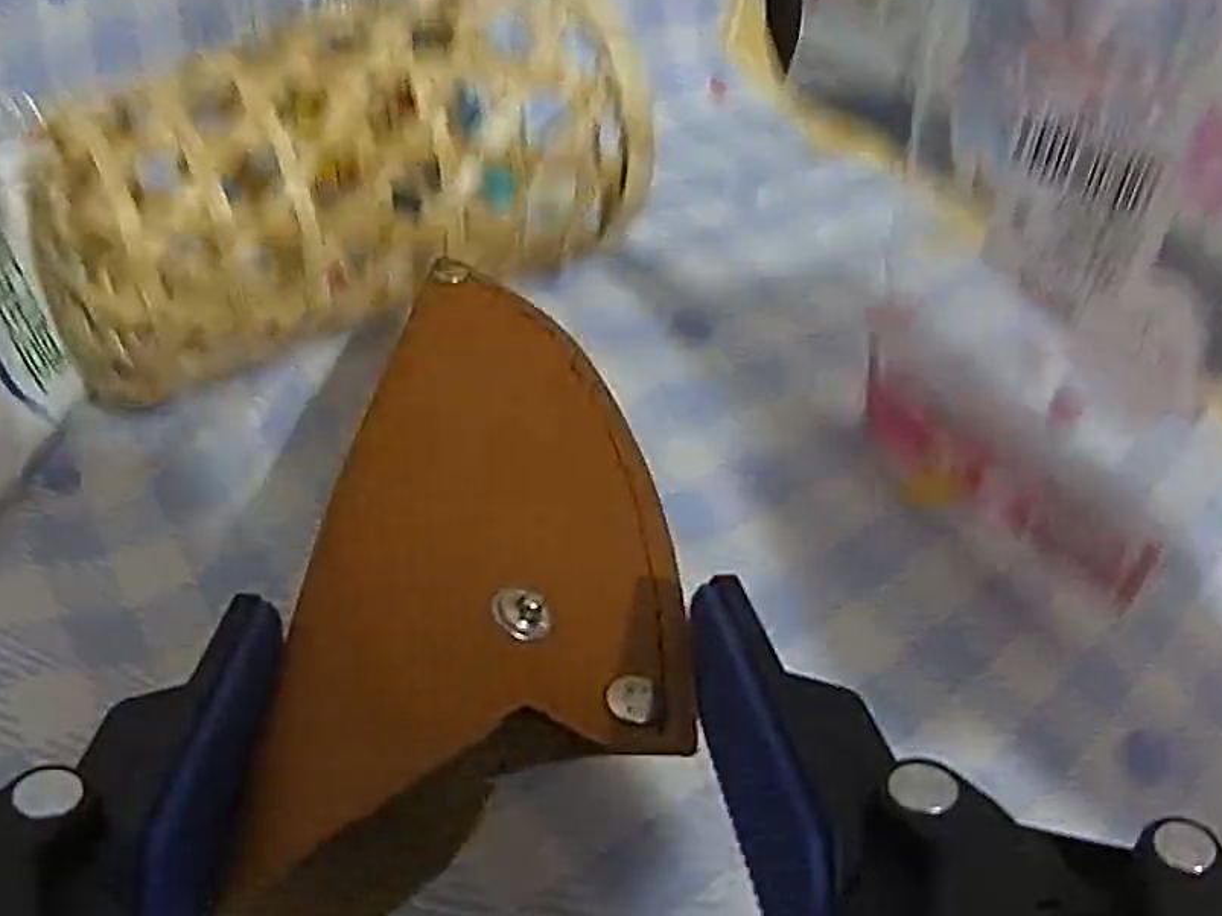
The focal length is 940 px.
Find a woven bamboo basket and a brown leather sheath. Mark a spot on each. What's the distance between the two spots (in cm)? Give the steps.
Woven bamboo basket: at (270, 192), depth ≈ 17.7 cm
Brown leather sheath: at (489, 591), depth ≈ 11.7 cm
Gap in the image plane ≈ 7.6 cm
Depth gap = 17.7 - 11.7 = 6.0 cm
Total distance = √(gap in the image plane² + depth gap²) = √(7.6² + 6.0²) = 9.7 cm
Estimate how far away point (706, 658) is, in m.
0.109
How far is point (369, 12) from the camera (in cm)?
19.6
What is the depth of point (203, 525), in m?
0.193
